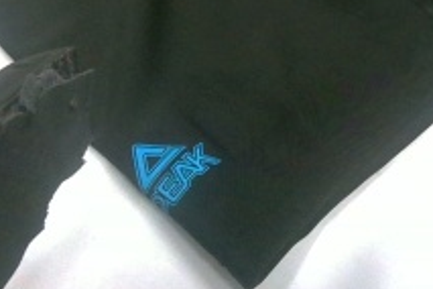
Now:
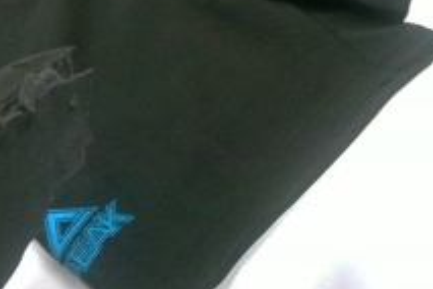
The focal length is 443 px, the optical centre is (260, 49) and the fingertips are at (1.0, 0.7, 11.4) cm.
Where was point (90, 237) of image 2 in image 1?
[179, 173]
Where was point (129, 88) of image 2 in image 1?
[212, 40]
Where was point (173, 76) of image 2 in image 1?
[257, 33]
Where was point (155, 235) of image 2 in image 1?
[240, 182]
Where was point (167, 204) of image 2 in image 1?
[253, 153]
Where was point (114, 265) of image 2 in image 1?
[201, 205]
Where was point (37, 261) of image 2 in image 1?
[122, 194]
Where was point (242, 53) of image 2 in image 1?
[327, 18]
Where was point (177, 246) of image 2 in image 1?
[263, 194]
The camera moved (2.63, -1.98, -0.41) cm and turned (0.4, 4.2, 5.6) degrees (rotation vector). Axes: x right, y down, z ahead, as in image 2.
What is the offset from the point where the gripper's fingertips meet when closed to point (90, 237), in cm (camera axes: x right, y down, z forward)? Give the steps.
Same point in image 1: (179, 173)
Lens distortion: small
Without the rotation = (179, 173) rotated by (-0.4, -4.2, -5.6) degrees = (158, 187)
Disparity in x = 158 - 90 = 68 px
Pixels from centre = 158 - 260 = -102 px
Depth = (focal length × move right - pixels from centre × move ahead) / disparity = (443 × 2.63 - (-102) × (-0.41)) / 68 = (1165.09 - 41.82) / 68 = 1123.27 / 68 = 16.5 cm
Right of the camera = (x - centre x) × depth / focal length = (90 - 260) × 16.5 / 443 = -6.3 cm
Down from the camera = (y - centre y) × depth / focal length = (237 - 49) × 16.5 / 443 = 7.0 cm
From the fingertips = (right, down, depth) - fingertips = (-6.3, 7.0, 16.5) - (1.0, 0.7, 11.4) = (-7.3, 6.3, 5.1) cm
Between the fingers? no
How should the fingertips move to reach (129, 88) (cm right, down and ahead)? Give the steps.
Same point in image 1: (212, 40)
Lens distortion: small
Without the rotation = (212, 40) rotated by (-0.4, -4.2, -5.6) degrees = (178, 49)
Disparity in x = 178 - 129 = 49 px
Pixels from centre = 178 - 260 = -82 px
Depth = (focal length × move right - pixels from centre × move ahead) / disparity = (443 × 2.63 - (-82) × (-0.41)) / 49 = (1165.09 - 33.62) / 49 = 1131.47 / 49 = 23.1 cm
Right of the camera = (x - centre x) × depth / focal length = (129 - 260) × 23.1 / 443 = -6.8 cm
Down from the camera = (y - centre y) × depth / focal length = (88 - 49) × 23.1 / 443 = 2.0 cm
From the fingertips = (right, down, depth) - fingertips = (-6.8, 2.0, 23.1) - (1.0, 0.7, 11.4) = (-7.8, 1.3, 11.7) cm
Between the fingers? no
